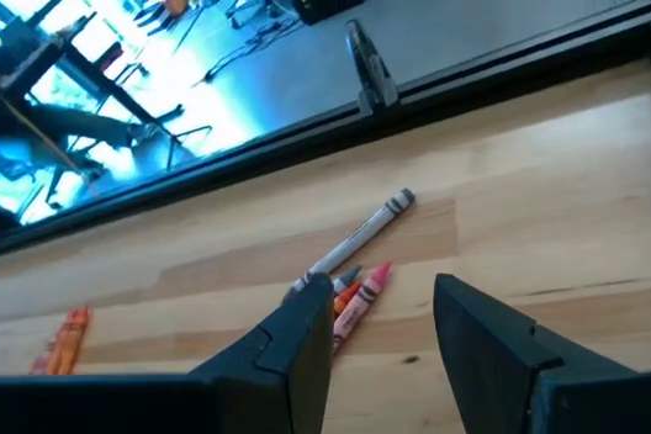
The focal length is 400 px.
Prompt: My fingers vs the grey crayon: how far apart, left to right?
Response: Left: 0.4cm.

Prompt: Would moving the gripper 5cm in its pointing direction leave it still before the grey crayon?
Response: Yes.

